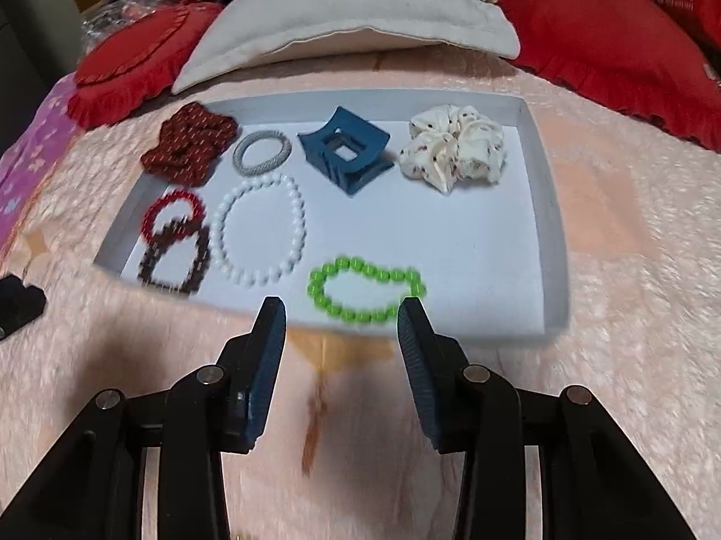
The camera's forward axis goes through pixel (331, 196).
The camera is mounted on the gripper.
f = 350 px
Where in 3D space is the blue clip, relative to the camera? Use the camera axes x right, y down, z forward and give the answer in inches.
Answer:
(0.4, -2.7, 10.7)
